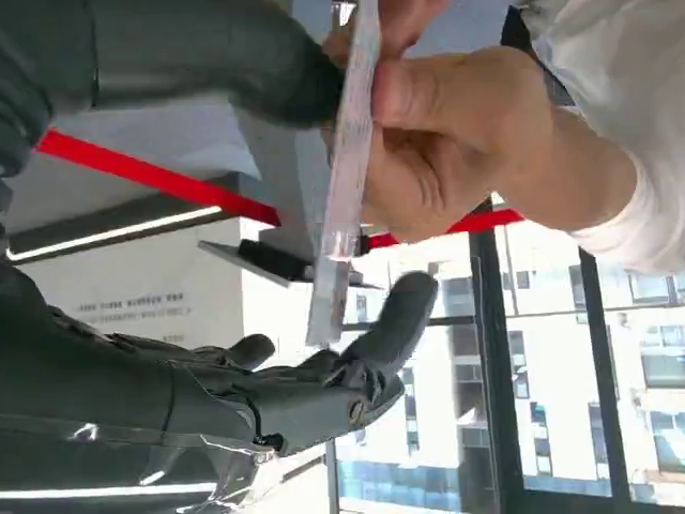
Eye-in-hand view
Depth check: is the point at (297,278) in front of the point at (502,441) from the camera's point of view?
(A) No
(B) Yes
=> (B)
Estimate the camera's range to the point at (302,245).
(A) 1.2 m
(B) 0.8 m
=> (A)
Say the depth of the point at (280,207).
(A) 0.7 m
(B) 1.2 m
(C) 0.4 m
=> (B)
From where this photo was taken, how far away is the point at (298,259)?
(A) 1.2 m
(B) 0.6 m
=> (A)
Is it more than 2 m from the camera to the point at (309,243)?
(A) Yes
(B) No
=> (B)
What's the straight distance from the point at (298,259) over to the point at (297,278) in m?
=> 0.1 m
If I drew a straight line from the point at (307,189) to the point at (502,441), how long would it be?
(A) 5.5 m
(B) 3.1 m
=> (B)
